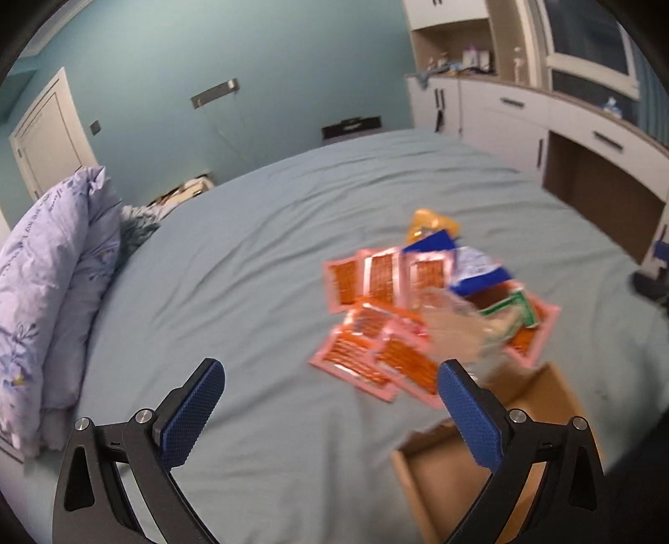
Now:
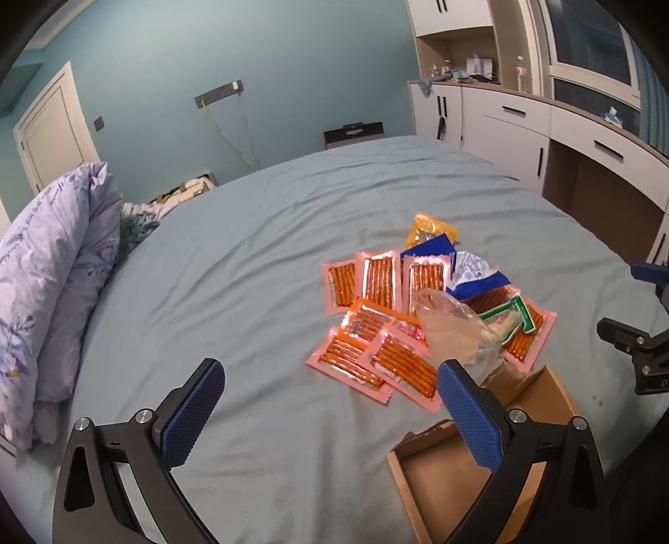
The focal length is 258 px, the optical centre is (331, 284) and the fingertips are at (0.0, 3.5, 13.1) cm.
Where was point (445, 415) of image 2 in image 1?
[447, 414]
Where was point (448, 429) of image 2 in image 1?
[450, 427]
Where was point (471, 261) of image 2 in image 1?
[473, 256]
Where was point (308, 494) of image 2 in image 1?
[315, 492]
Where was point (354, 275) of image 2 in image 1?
[355, 273]
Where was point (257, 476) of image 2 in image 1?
[264, 476]
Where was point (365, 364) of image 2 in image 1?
[369, 362]
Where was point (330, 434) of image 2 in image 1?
[335, 432]
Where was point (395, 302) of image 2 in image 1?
[397, 299]
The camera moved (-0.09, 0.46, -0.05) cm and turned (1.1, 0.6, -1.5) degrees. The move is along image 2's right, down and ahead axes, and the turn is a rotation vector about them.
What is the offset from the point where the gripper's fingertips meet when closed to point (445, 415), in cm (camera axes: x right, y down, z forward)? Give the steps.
Same point in image 1: (447, 414)
Lens distortion: too large to triangulate
Depth ≈ 23.3 cm
Right of the camera ≈ 12.3 cm
Down from the camera ≈ 14.1 cm
Offset = (right, down, depth) - fingertips = (12.3, 14.1, 23.3) - (0.0, 3.5, 13.1) = (12.3, 10.6, 10.2) cm
Between the fingers? no
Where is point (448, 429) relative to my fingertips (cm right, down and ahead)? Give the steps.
Same point in image 1: (450, 427)
Lens distortion: too large to triangulate
Depth ≈ 18.3 cm
Right of the camera ≈ 10.2 cm
Down from the camera ≈ 12.6 cm
Offset = (right, down, depth) - fingertips = (10.2, 12.6, 18.3) - (0.0, 3.5, 13.1) = (10.2, 9.1, 5.2) cm
Between the fingers? no
